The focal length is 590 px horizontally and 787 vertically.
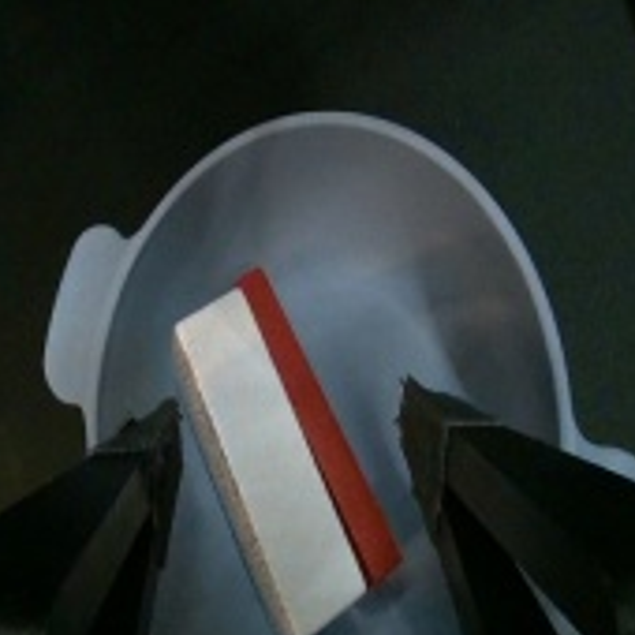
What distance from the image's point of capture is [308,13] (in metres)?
0.212

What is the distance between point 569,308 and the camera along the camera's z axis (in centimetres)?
18.2

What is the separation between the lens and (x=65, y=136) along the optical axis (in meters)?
0.228

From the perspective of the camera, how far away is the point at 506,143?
0.191 m

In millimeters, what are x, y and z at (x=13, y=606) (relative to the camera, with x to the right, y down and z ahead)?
(-38, 27, 68)

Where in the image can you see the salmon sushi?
(270, 491)

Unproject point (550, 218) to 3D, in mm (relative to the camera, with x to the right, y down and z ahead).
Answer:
(70, -22, 186)

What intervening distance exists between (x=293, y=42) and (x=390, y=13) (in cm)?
3.4

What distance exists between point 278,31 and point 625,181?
119 millimetres

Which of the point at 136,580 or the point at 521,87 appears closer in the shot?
the point at 136,580

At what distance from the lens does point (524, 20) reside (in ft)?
0.642

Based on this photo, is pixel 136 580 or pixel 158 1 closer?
pixel 136 580

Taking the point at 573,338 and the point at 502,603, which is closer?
the point at 502,603

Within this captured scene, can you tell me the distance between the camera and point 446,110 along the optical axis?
197mm

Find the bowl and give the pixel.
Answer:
[177, 203]

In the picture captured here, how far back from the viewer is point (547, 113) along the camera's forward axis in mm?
190

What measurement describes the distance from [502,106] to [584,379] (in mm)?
68

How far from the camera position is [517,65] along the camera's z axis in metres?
0.194
